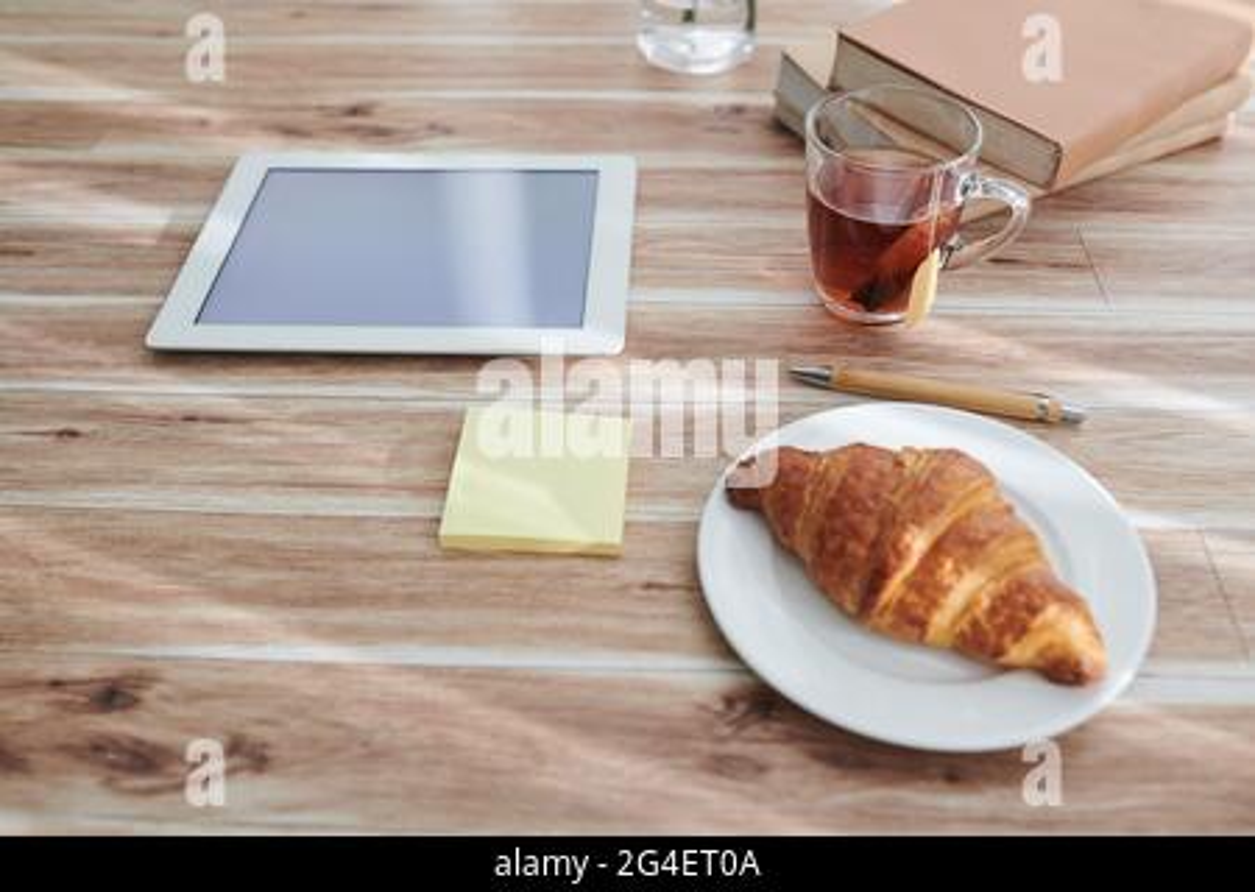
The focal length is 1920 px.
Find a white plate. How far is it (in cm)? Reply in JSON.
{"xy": [927, 673], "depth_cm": 77.6}
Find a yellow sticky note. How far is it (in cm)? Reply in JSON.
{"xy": [536, 483], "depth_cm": 85.9}
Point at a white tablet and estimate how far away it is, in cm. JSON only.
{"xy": [411, 255], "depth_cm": 98.7}
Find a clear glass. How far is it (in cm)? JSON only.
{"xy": [893, 196], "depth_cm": 92.1}
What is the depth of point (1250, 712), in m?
0.78
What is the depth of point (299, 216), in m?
1.02
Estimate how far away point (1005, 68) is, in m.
1.04
